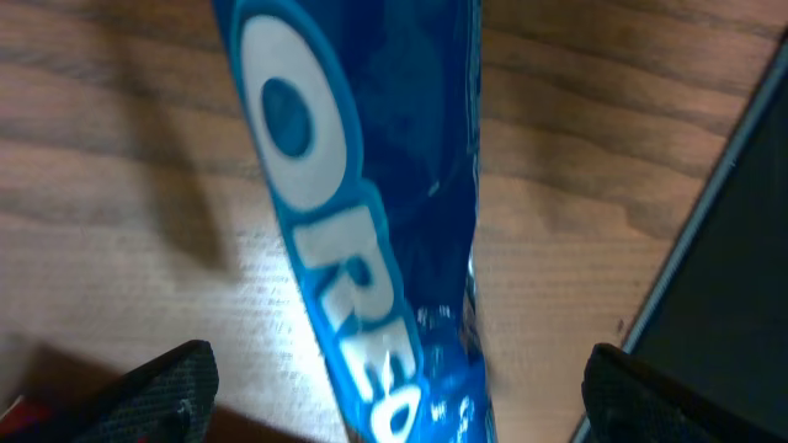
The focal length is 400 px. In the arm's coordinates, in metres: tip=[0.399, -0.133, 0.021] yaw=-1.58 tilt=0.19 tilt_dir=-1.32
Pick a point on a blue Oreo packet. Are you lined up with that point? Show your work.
Blue Oreo packet: pixel (353, 68)
Going straight down, the gripper lands at: (393, 364)
Offset right in the picture ≈ -0.008 m
Offset up in the picture ≈ 0.067 m
Picture right, in the arm's axes = (cos(yaw), sin(yaw)) = (cos(-1.58), sin(-1.58)) = (-0.009, -1.000)
Picture up, in the arm's axes = (-sin(yaw), cos(yaw)) = (1.000, -0.009)
Move = offset right × picture right + offset up × picture up = -0.008 × (-0.009, -1.000) + 0.067 × (1.000, -0.009) = (0.067, 0.007) m
New position = tip + move = (0.399, -0.133) + (0.067, 0.007) = (0.466, -0.126) m
Distance to move = √(0.067² + 0.007²) = 0.067 m
Lined up (within 0.02 m)? 0.067 ≥ 0.02, so no
